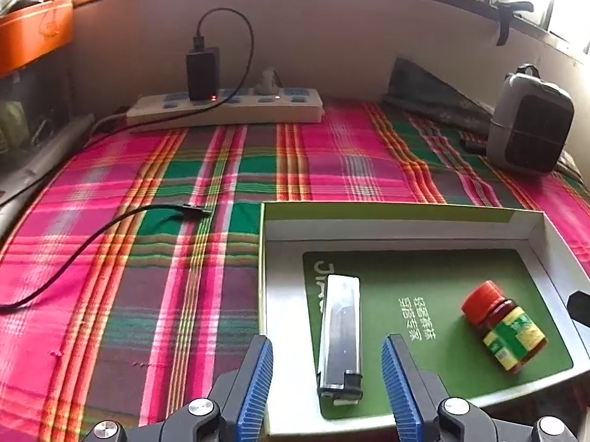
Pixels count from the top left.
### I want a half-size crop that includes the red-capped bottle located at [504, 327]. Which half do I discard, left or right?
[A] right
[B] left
B

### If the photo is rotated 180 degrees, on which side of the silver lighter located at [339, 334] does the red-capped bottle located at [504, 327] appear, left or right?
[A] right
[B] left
B

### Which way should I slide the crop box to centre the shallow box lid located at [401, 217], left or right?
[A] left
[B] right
B

